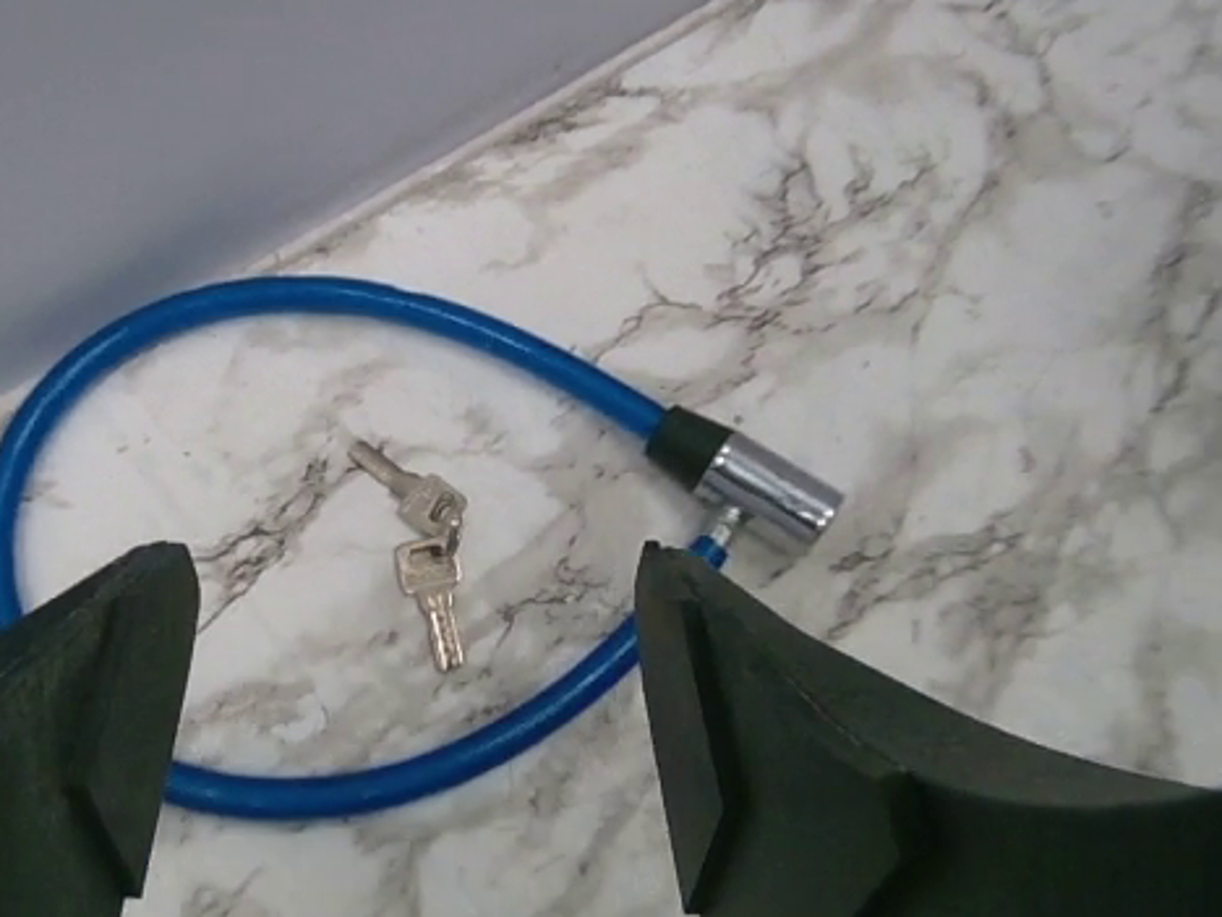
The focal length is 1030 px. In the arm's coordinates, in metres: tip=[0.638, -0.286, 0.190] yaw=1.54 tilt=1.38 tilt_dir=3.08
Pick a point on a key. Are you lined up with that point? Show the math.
Key: pixel (426, 563)
Where the gripper would land, going straight down: (371, 776)
Error right in the image ≈ 0.015 m
Error up in the image ≈ 0.065 m
Image right, in the arm's axes = (cos(yaw), sin(yaw)) = (cos(1.54), sin(1.54)) = (0.031, 1.000)
Image up, in the arm's axes = (-sin(yaw), cos(yaw)) = (-1.000, 0.031)
Move = error right × image right + error up × image up = 0.015 × (0.031, 1.000) + 0.065 × (-1.000, 0.031) = (-0.065, 0.017) m
Target = tip + move = (0.638, -0.286) + (-0.065, 0.017) = (0.573, -0.269) m
Distance to move = √((-0.065)² + 0.017²) = 0.067 m
Lined up (within 0.02 m)? 0.067 ≥ 0.02, so no
